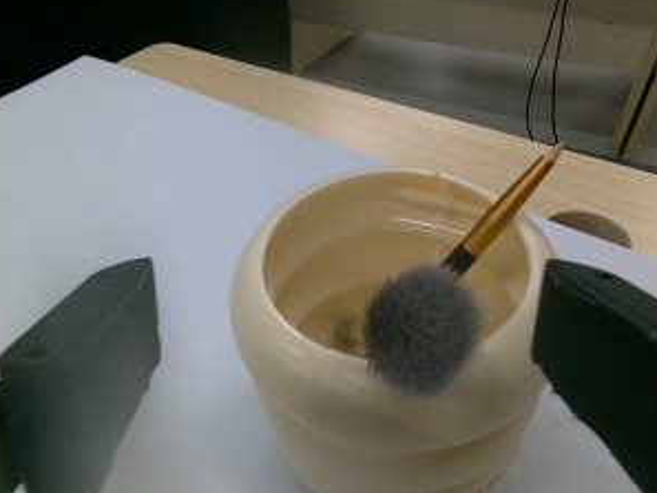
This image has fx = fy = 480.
Q1. Compute the depth of the brush located at [432, 310] in camera coordinates.
A1. About 9.7 cm.

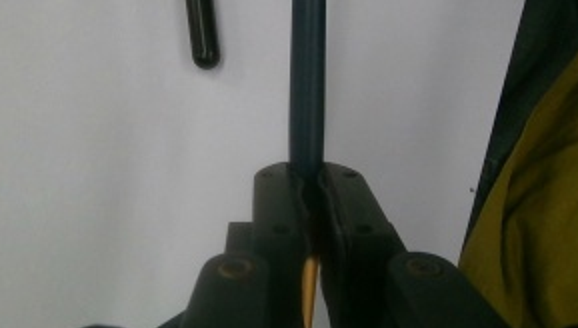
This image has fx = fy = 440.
Q2. Compute the depth of the thin dark pencil located at [307, 53] in camera coordinates.
A2. About 10.0 cm.

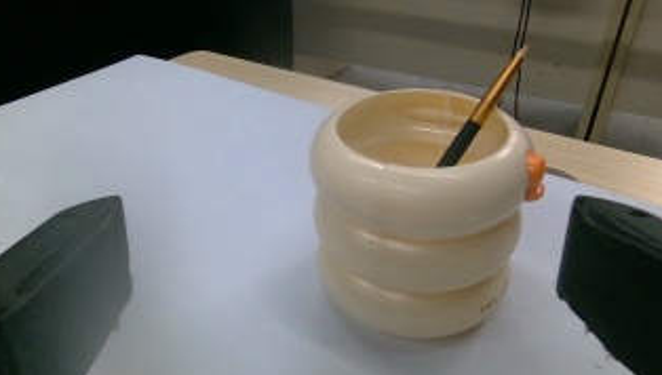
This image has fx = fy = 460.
Q3. Compute the depth of the holder located at [420, 215] in camera coordinates.
A3. About 18.3 cm.

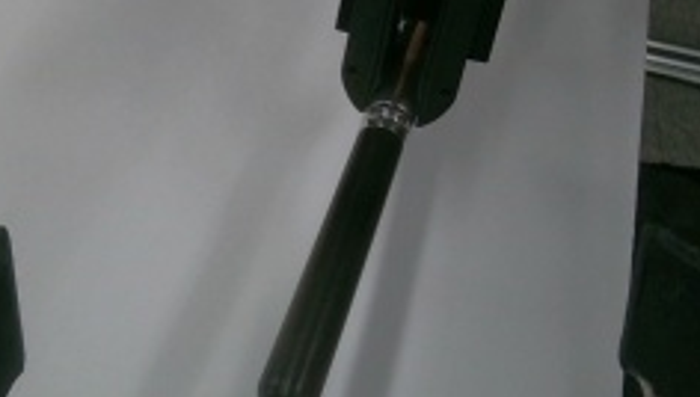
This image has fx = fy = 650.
Q4. Compute the depth of the handle located at [336, 259] in camera coordinates.
A4. About 13.9 cm.

